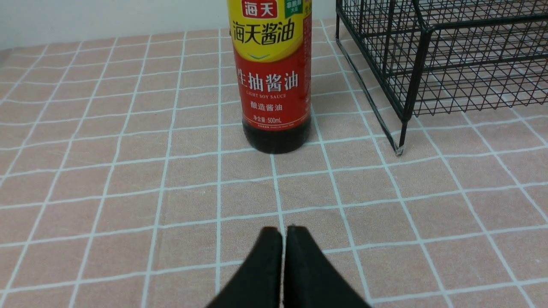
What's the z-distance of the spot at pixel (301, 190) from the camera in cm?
34.4 cm
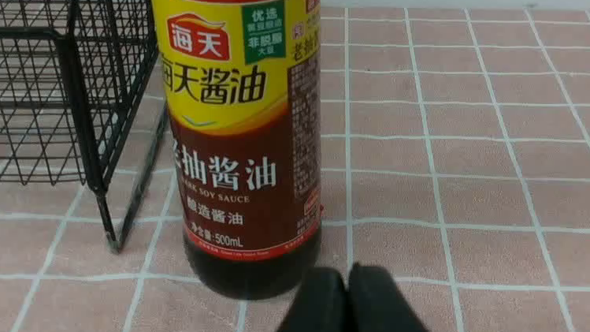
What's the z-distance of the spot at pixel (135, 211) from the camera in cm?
38.1 cm
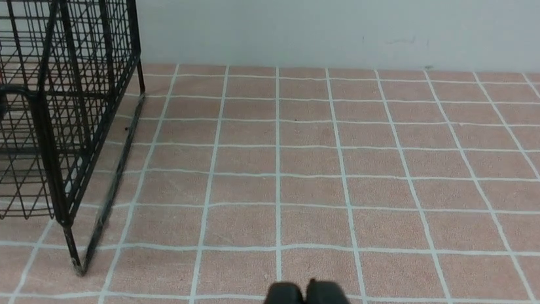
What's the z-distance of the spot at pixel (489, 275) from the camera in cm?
35.0 cm
